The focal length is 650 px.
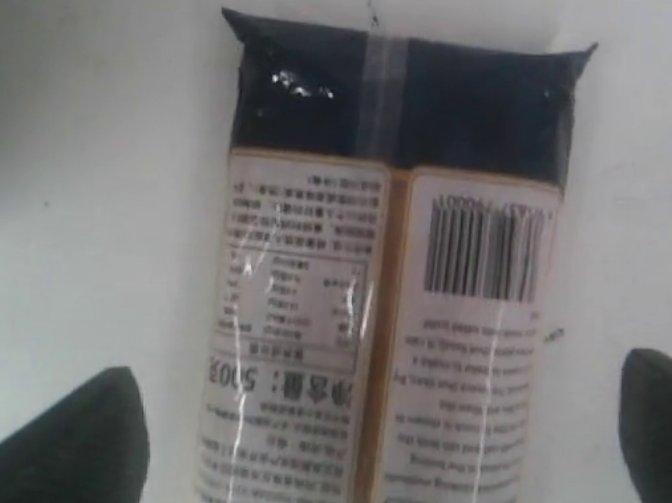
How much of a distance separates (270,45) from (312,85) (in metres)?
0.01

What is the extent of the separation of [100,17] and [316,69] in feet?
0.23

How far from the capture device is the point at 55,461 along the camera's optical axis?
0.307 feet

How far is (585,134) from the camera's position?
184mm

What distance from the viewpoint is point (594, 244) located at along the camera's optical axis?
18.6 cm

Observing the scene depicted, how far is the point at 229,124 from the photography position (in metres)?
0.18

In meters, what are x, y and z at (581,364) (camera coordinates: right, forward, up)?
(0.071, 0.188, -0.033)

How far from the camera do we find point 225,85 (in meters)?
0.18

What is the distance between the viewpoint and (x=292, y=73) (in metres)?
0.15

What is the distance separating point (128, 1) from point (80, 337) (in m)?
0.09

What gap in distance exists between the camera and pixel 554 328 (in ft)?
0.61

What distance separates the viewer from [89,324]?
0.19 meters

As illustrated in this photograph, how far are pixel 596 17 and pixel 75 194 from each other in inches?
6.09

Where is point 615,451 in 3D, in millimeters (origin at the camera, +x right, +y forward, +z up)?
(81, 189, -58)

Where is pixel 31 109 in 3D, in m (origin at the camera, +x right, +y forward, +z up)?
(-0.083, 0.185, 0.039)

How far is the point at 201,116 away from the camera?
0.18m

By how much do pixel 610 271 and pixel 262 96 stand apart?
0.362ft
